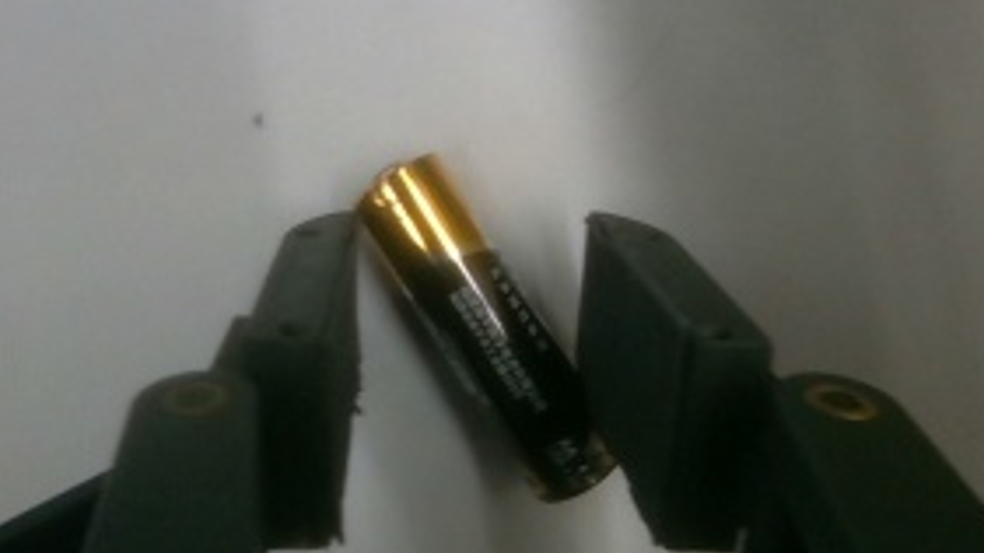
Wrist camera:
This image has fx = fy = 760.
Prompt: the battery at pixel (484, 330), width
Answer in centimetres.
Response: 1.3

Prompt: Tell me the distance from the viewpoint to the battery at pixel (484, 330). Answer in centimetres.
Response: 10.0

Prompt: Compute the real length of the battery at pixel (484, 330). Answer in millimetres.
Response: 50

